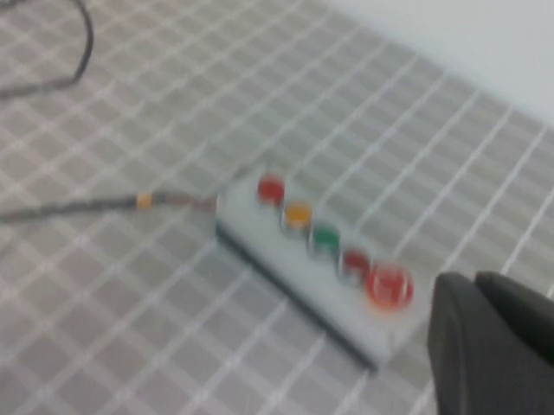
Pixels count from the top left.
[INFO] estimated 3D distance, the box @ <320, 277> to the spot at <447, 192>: 23.7 cm.
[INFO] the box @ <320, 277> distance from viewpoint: 43.9 cm.
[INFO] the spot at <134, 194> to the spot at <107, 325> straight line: 14.7 cm.
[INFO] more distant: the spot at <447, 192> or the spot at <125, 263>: The spot at <447, 192>.
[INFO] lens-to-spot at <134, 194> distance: 55.1 cm.
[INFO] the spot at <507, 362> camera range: 6.0 cm.
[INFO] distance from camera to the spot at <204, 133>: 61.3 cm.
